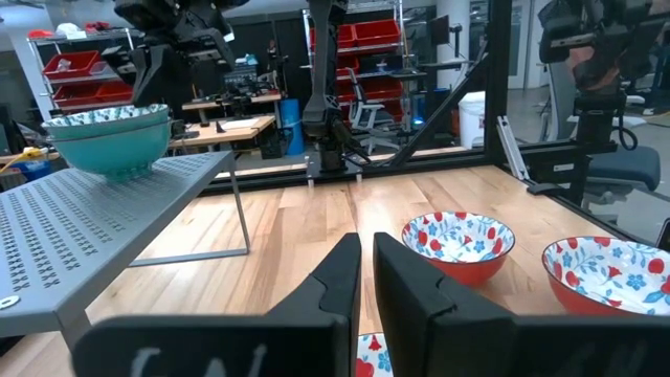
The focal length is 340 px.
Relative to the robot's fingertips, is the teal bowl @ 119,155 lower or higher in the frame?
higher

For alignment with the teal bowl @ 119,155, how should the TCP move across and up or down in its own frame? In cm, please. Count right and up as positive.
(-23.1, -2.6)

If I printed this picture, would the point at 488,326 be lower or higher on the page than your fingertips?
lower

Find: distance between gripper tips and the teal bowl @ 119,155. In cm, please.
33.1

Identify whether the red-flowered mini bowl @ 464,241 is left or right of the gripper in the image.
right

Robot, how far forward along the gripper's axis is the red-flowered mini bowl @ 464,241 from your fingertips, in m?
0.282

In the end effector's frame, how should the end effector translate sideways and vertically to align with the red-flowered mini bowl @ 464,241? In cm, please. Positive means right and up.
(14.8, -14.8)

